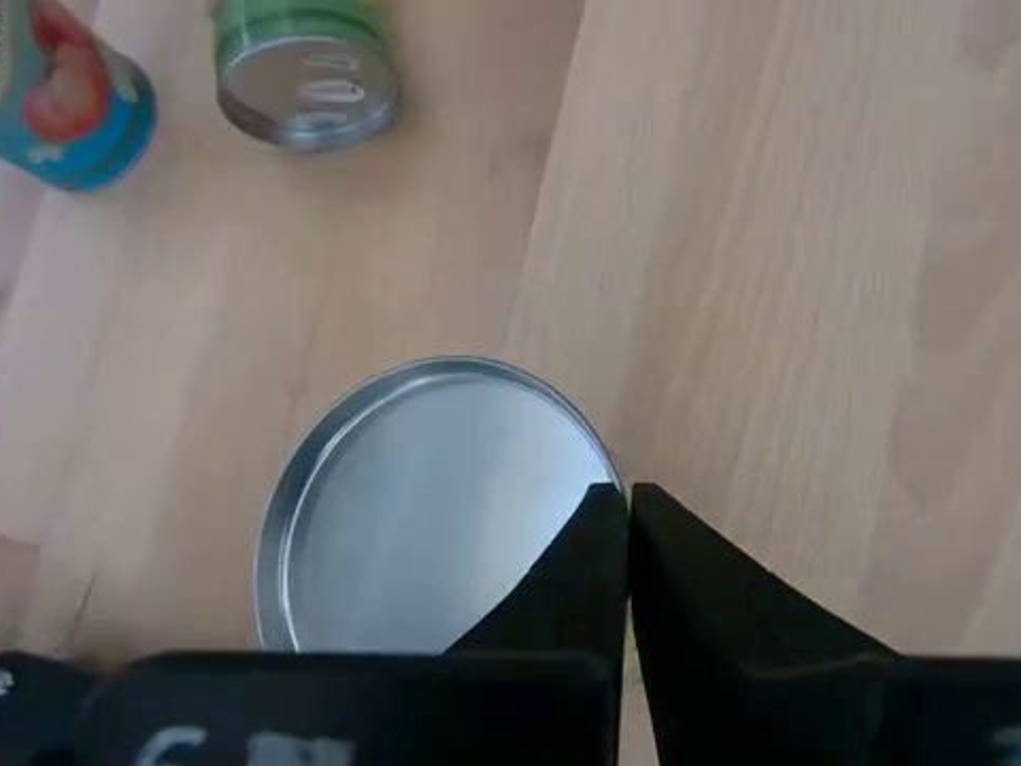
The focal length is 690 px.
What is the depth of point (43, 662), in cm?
25.5
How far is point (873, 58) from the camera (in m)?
0.229
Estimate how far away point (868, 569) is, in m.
0.212
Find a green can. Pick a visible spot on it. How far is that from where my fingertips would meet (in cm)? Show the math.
Where the fingertips would meet: pixel (620, 511), depth ~ 11.0 cm
Green can: pixel (307, 77), depth ~ 26.1 cm
Forward = object depth - fingertip depth = 26.1 - 11.0 = 15.1 cm
Right of the fingertips ~ -10.5 cm
Down from the fingertips ~ -13.8 cm
Total distance = sqrt(forward**2 + right**2 + down**2) = sqrt(15.1**2 + (-10.5)**2 + (-13.8)**2) = 23.0 cm
